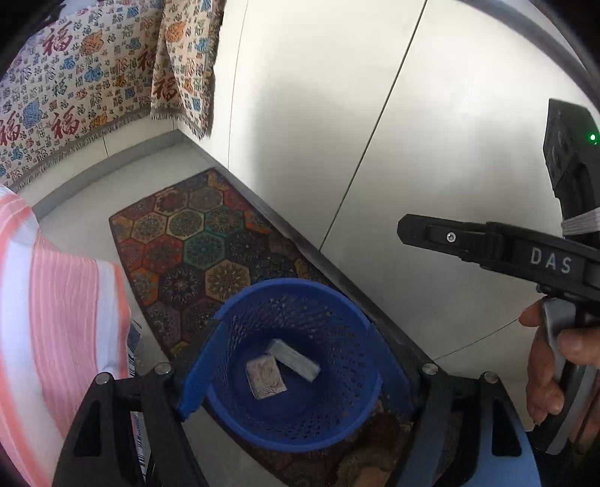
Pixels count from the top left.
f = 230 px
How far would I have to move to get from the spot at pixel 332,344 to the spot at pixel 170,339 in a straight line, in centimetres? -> Roughly 37.5 centimetres.
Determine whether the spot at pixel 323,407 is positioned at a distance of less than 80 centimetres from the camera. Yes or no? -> Yes
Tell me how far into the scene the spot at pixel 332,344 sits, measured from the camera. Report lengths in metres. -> About 0.417 metres from the camera.
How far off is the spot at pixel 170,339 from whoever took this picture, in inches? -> 18.4 inches from the camera.
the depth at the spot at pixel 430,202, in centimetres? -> Roughly 30.6 centimetres.
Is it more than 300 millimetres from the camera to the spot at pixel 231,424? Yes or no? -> No
